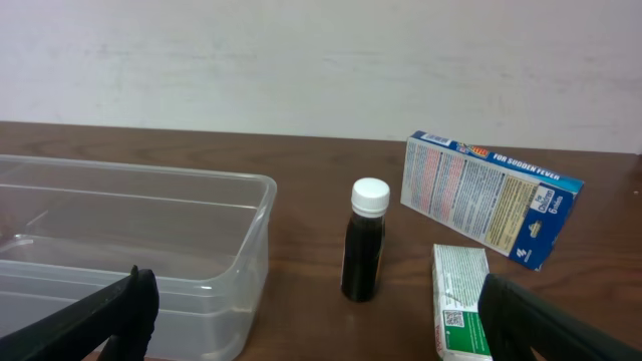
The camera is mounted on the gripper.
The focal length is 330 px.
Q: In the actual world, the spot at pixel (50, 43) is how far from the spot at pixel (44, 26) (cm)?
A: 2.7 centimetres.
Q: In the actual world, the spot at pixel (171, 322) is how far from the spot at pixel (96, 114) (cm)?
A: 58.2 centimetres.
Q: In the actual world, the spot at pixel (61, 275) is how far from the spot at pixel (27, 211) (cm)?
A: 21.1 centimetres.
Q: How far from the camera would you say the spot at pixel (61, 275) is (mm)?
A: 196 millimetres.
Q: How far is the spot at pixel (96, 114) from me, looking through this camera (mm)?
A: 632 millimetres.
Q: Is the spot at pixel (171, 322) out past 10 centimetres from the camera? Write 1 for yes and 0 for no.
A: 1
